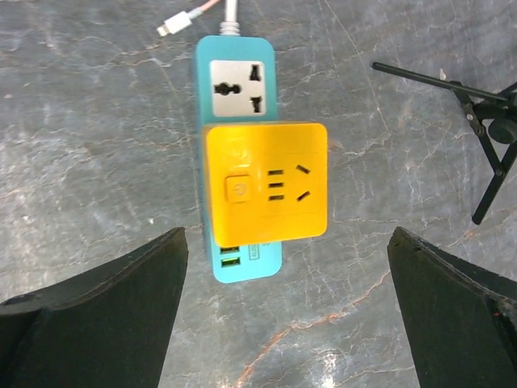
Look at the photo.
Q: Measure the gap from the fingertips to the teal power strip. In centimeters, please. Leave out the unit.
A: 9.8
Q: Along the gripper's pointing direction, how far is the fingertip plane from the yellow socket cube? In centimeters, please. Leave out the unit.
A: 3.9
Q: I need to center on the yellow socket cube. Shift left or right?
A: left
